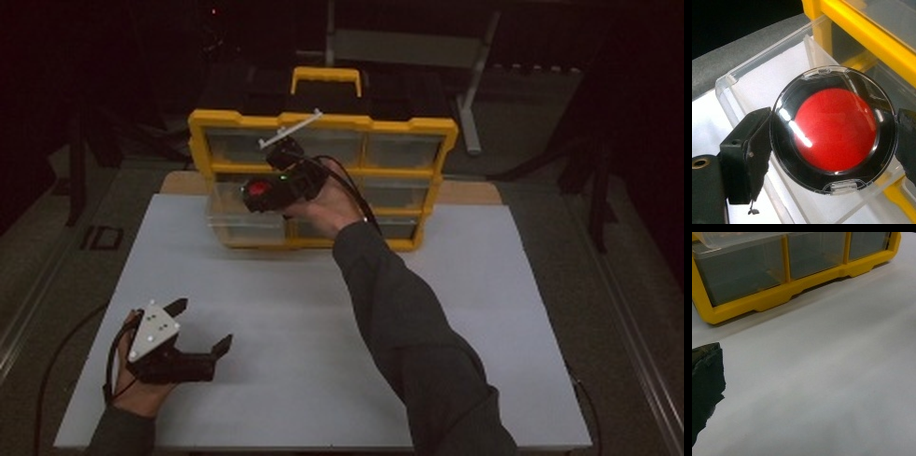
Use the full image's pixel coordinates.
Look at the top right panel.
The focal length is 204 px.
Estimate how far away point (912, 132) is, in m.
0.079
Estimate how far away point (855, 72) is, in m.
0.085
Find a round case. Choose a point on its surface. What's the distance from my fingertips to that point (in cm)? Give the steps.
Where the fingertips would meet: at (829, 123), depth ≈ 11.2 cm
Round case: at (833, 129), depth ≈ 8.4 cm
Forward = object depth − fingertip depth = 8.4 − 11.2 = -2.8 cm
Right of the fingertips ≈ 0.0 cm
Down from the fingertips ≈ 0.1 cm
Straight-line distance = √(forward² + right² + down²) = √((-2.8)² + 0.0² + 0.1²) = 2.8 cm
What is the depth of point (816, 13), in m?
0.153
